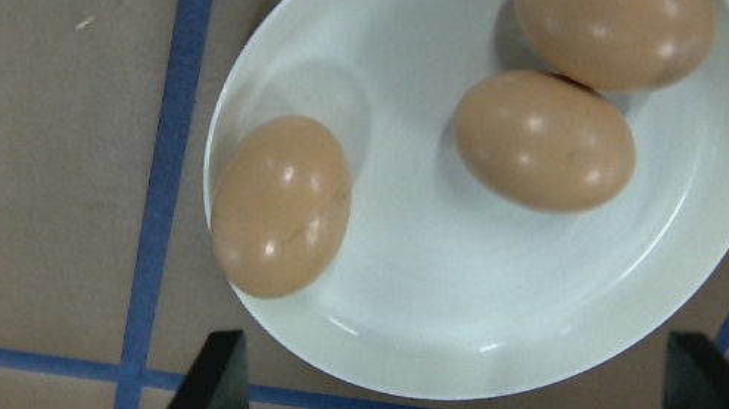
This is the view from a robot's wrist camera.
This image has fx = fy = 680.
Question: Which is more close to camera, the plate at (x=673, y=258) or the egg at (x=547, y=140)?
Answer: egg

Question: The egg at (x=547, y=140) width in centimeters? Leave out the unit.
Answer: 4

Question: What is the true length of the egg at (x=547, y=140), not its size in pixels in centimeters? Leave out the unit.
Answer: 5

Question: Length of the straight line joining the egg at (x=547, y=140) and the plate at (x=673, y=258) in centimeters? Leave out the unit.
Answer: 10

